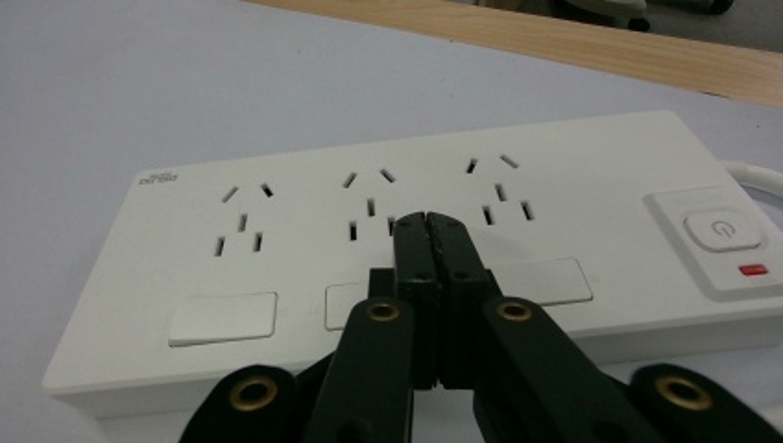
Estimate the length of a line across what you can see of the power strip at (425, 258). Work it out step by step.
Real size ≈ 20.9 cm
Endpoints: (79, 297), (771, 220)
Size in the image = √((771 - 79)² + (297 - 220)²) = 696 px
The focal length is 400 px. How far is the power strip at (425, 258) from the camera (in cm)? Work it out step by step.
Distance from the camera = focal length · real size / size in the image = 400 · 20.9 / 696 = 12.0 cm
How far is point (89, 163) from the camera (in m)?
0.203
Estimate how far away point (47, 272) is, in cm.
16.1
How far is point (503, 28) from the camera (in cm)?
29.5
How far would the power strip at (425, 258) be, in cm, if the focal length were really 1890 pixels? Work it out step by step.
Distance from the camera = focal length · real size / size in the image = 1890 · 20.9 / 696 = 56.8 cm
